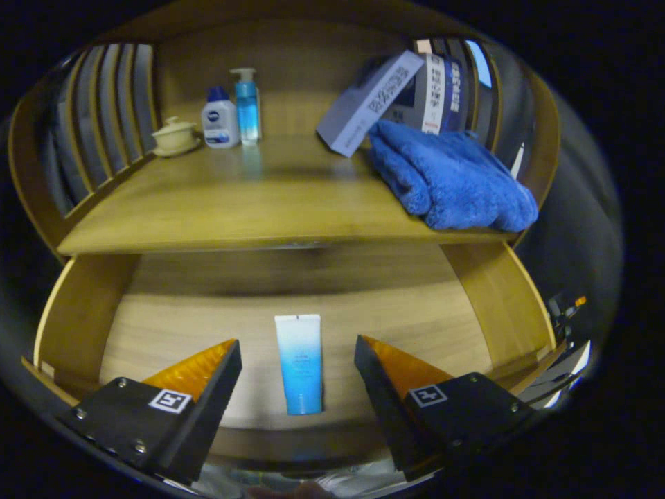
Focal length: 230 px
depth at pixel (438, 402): 2.3 inches
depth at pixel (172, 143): 10.6 inches
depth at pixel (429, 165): 6.8 inches
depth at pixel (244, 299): 9.4 inches
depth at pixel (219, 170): 9.9 inches
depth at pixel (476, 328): 9.6 inches
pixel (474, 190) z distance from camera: 6.5 inches
